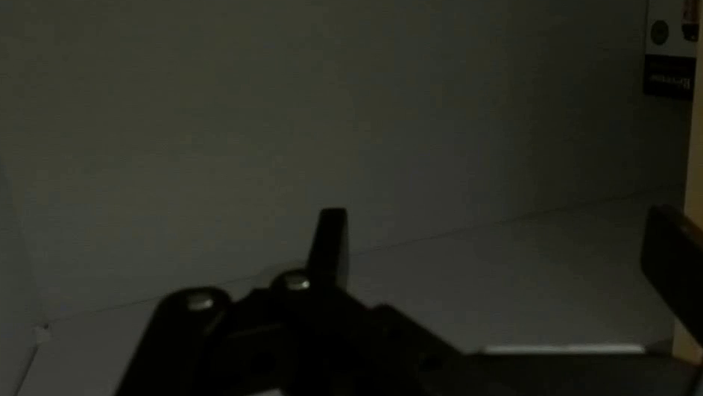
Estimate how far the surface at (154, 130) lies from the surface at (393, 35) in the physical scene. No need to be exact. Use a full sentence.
As the crow flies, the surface at (393, 35) to the surface at (154, 130) is 22cm.
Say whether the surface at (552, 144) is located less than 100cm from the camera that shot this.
yes
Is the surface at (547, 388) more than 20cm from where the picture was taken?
no
